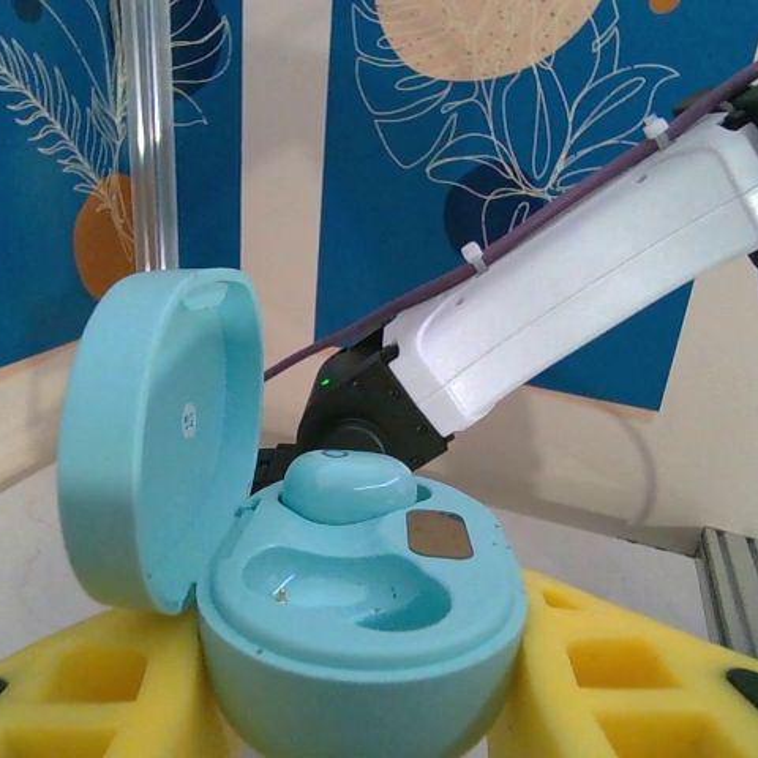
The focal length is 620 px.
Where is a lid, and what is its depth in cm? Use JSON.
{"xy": [161, 411], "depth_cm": 7.5}
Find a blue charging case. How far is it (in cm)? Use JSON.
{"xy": [356, 588], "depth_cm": 7.5}
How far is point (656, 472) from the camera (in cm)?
69.9
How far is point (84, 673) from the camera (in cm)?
6.8
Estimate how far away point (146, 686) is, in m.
0.061
